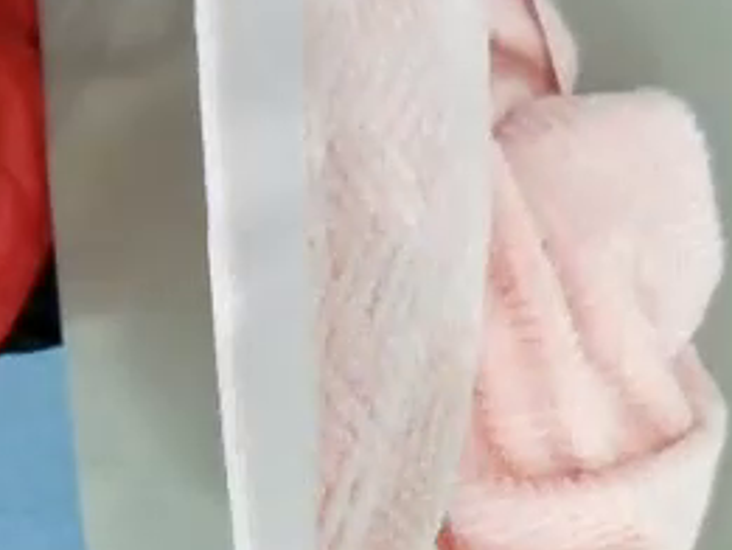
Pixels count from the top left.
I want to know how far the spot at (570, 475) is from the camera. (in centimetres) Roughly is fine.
Approximately 44 centimetres.
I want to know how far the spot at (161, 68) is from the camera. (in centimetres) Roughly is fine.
Approximately 60 centimetres.
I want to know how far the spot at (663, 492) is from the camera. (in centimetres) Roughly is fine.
Approximately 44 centimetres.
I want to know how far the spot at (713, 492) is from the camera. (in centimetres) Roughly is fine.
Approximately 52 centimetres.
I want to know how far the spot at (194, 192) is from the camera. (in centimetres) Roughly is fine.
Approximately 60 centimetres.
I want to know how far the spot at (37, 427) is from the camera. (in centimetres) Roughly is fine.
Approximately 168 centimetres.
